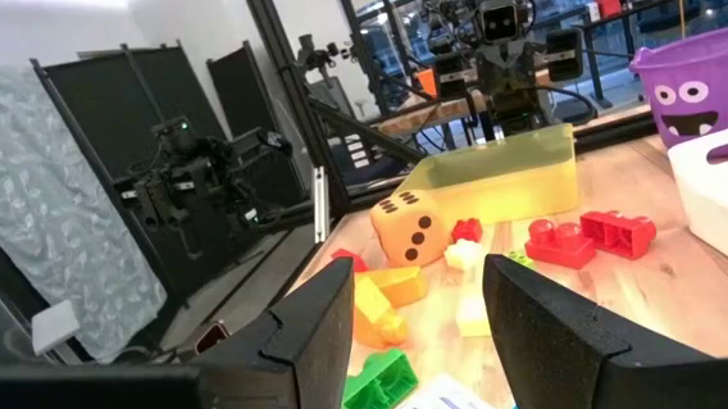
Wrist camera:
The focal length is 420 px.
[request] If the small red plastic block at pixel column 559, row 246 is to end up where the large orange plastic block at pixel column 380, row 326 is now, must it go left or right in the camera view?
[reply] left
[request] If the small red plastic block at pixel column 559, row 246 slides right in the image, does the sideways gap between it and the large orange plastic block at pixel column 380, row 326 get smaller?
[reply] no
